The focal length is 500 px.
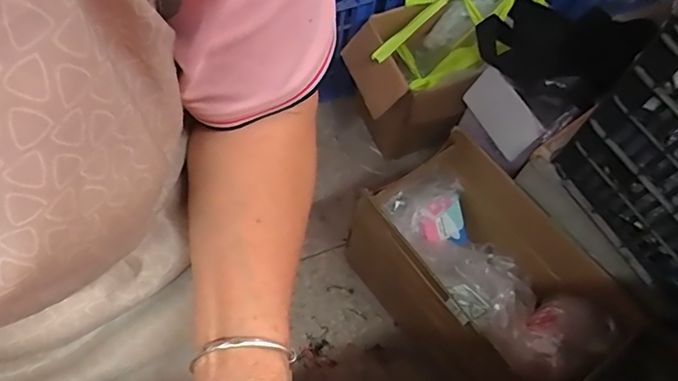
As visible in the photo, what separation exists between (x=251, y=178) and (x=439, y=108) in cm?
88.4

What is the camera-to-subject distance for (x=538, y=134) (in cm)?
93.0

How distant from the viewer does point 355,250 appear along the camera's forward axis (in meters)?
1.082

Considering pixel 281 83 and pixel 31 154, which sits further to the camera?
pixel 281 83

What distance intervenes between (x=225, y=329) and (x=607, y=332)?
2.428 ft

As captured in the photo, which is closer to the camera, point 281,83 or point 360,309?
point 281,83

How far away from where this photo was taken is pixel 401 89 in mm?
1046

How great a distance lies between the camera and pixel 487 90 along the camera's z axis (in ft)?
3.266

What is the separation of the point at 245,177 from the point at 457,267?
62.9 centimetres

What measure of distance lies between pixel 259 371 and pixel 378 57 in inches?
35.71

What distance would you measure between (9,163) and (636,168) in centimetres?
67.7

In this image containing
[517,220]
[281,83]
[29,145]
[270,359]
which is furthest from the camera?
[517,220]

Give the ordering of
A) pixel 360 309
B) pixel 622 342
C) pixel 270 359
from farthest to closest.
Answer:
pixel 360 309 > pixel 622 342 > pixel 270 359

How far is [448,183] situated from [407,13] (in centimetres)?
40.5

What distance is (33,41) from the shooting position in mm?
155

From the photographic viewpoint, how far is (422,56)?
47.37 inches

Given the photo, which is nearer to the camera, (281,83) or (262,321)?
(262,321)

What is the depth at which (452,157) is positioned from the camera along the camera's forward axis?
0.967 meters

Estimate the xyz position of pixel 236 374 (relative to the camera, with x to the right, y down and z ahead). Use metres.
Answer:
(-0.052, 0.093, 0.240)

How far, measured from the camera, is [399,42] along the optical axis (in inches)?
42.72

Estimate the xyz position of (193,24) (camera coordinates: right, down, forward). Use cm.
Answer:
(-6.1, -6.9, 21.2)

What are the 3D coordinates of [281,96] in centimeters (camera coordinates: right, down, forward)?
(-3.3, -5.3, 29.1)

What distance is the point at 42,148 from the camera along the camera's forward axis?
0.170m
